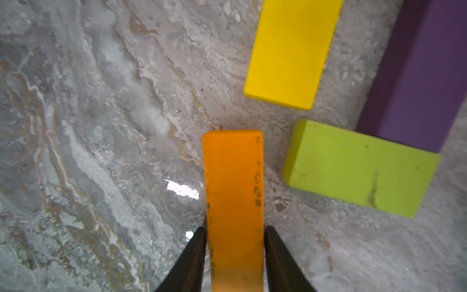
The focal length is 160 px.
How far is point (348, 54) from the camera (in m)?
0.079
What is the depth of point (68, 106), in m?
0.090
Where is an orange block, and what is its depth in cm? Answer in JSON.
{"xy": [232, 149], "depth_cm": 7.5}
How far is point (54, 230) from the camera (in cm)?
10.5
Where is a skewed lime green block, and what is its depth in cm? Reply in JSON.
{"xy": [359, 168], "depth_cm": 7.3}
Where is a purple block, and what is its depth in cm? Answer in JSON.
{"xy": [419, 88], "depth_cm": 6.6}
